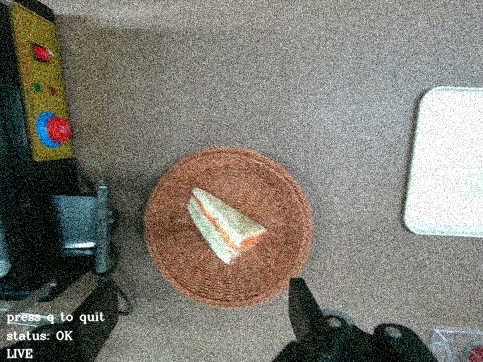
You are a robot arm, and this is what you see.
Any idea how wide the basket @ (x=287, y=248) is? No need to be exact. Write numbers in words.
Twenty-nine centimetres.
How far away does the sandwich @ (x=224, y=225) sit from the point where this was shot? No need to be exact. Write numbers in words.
Forty-six centimetres.
